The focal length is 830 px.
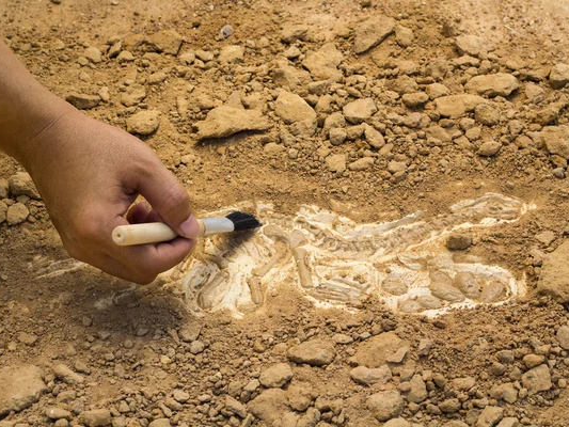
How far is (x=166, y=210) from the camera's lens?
2.10 meters

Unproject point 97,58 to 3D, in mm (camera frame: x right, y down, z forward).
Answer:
(-649, -539, 2890)

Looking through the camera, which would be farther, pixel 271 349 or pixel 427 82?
pixel 427 82

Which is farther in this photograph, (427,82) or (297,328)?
(427,82)

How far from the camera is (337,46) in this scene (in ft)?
9.53

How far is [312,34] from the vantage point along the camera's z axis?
2939mm

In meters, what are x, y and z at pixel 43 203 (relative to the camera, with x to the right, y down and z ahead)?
(-0.73, -0.03, 2.51)

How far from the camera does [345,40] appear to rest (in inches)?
115

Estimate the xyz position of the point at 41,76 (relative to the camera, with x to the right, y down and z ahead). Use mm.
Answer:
(-825, -465, 2822)

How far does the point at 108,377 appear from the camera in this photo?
2.12 metres

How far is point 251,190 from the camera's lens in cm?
259

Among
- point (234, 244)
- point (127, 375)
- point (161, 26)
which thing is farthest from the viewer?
point (161, 26)

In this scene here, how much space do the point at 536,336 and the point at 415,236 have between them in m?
0.50

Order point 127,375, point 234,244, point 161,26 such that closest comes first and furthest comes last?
point 127,375, point 234,244, point 161,26

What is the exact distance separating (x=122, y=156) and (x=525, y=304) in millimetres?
1153

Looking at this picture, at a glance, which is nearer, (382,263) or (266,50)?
(382,263)

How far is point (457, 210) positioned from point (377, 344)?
23.9 inches

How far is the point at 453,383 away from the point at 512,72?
4.02 feet

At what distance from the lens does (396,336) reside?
2.18m

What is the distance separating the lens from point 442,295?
2.34m

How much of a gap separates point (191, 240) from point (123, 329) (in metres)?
0.31

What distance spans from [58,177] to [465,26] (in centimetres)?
160

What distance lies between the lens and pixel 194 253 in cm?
248
